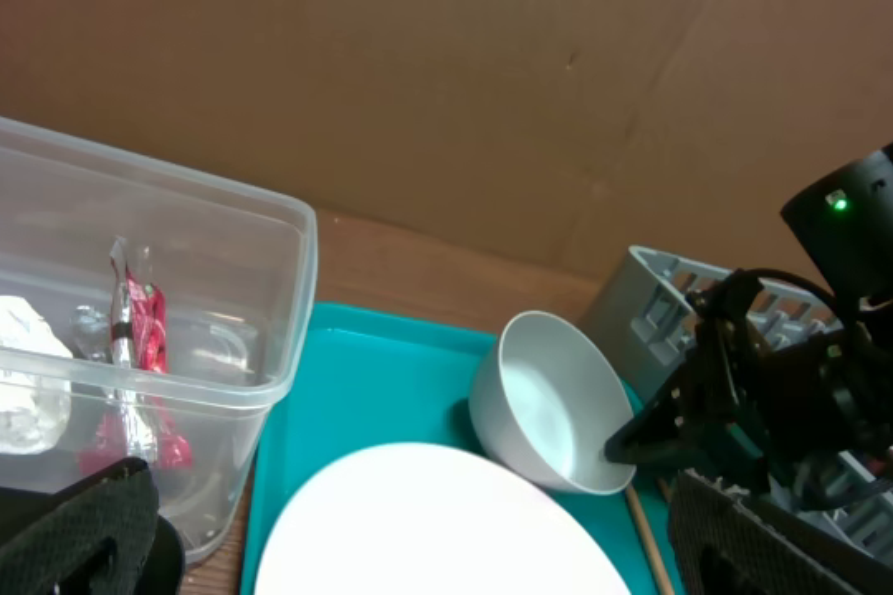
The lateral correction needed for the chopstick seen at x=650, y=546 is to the right.
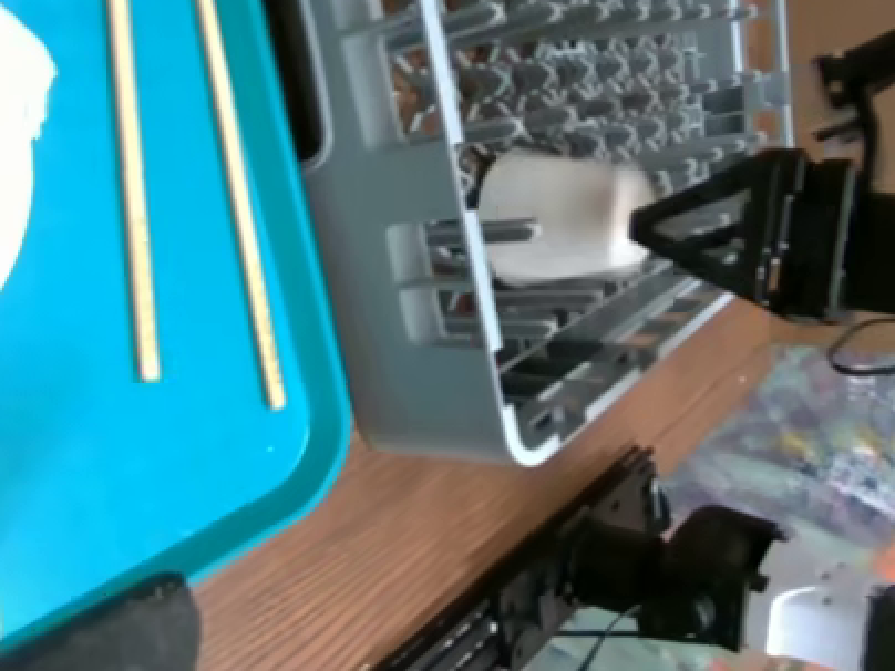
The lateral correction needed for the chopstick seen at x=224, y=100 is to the left.
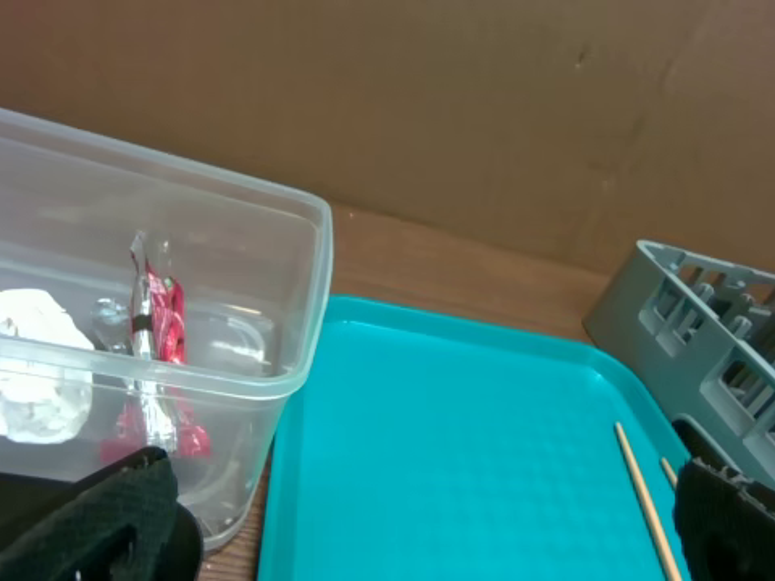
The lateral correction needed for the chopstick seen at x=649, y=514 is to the right.
